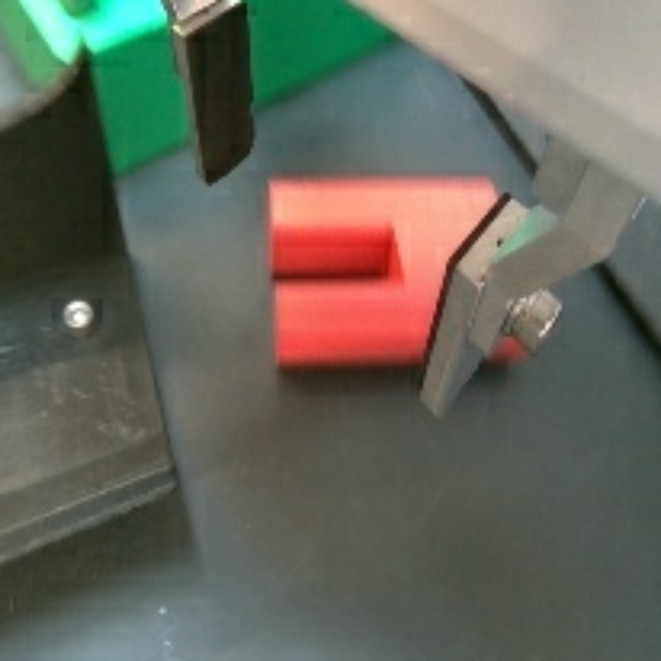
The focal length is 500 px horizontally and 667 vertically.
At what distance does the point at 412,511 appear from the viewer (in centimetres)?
17.7

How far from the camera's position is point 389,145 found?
0.274m

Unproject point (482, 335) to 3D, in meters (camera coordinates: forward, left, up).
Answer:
(0.123, -0.036, -0.001)

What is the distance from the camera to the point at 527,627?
0.537 feet

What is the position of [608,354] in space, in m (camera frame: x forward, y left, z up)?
(0.224, -0.120, -0.008)

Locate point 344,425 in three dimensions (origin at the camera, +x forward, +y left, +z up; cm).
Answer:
(19.0, -0.5, -2.7)

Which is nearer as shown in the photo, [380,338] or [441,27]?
[441,27]

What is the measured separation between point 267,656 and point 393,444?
0.236 ft

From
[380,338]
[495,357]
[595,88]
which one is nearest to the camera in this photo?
[595,88]

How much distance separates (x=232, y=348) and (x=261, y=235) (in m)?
0.050

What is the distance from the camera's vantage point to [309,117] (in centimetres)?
27.7

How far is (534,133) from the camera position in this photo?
27.5 centimetres

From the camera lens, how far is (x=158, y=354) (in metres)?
0.193

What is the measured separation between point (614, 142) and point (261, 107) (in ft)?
0.774

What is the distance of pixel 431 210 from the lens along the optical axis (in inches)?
8.53

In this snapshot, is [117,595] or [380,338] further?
[380,338]

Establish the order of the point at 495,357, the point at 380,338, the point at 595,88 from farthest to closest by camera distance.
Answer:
the point at 495,357 > the point at 380,338 > the point at 595,88

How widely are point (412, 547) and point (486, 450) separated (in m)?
0.043

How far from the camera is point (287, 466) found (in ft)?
0.585

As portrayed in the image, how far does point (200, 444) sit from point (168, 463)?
1.71 inches

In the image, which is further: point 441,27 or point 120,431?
point 120,431

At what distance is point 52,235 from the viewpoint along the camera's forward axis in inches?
7.34

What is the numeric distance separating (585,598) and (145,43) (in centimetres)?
23.5
